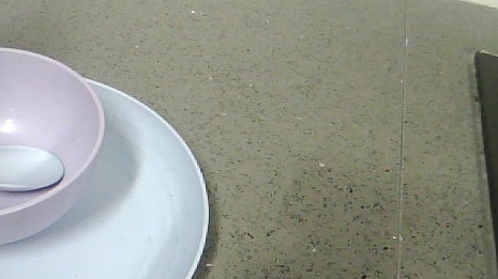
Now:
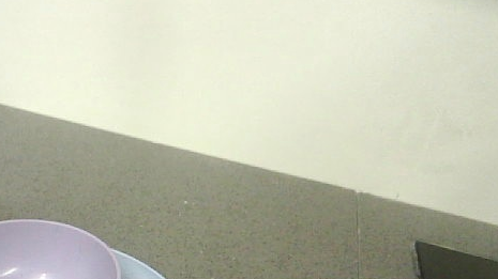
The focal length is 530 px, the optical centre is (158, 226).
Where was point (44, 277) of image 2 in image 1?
[13, 123]
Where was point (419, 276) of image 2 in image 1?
[476, 98]
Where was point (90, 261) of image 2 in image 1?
[68, 101]
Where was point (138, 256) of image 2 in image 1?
[133, 87]
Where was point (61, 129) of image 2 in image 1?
out of view
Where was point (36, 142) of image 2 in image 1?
out of view
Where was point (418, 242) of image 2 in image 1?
[478, 53]
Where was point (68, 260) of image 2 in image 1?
[41, 100]
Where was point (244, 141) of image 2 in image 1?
out of view
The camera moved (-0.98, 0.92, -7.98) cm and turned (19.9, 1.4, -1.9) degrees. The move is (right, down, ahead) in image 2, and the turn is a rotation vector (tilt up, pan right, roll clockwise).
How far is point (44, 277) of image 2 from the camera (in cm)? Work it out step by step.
In image 1: (13, 123)
Lens distortion: small
Corrected for the turn = (13, 123) rotated by (-19.9, -1.4, 1.9) degrees = (1, 304)
Parallax in x = 1 - 44 = -43 px
Pixels from centre = 1 - 158 = -157 px
Depth = (focal length * move right - pixels from centre * move ahead) / parallax = (530 * (-0.98) - (-157) * (-7.98)) / (-43) = (-519.4 - 1252.86) / (-43) = -1772.26 / (-43) = 41.2 cm
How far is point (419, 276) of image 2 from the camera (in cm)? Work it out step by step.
In image 1: (476, 98)
Lens distortion: small
Corrected for the turn = (476, 98) rotated by (-19.9, -1.4, 1.9) degrees = (454, 295)
Parallax in x = 454 - 419 = 35 px
Pixels from centre = 454 - 158 = 296 px
Depth = (focal length * move right - pixels from centre * move ahead) / parallax = (530 * (-0.98) - 296 * (-7.98)) / 35 = (-519.4 - (-2362.08)) / 35 = 1842.68 / 35 = 52.6 cm
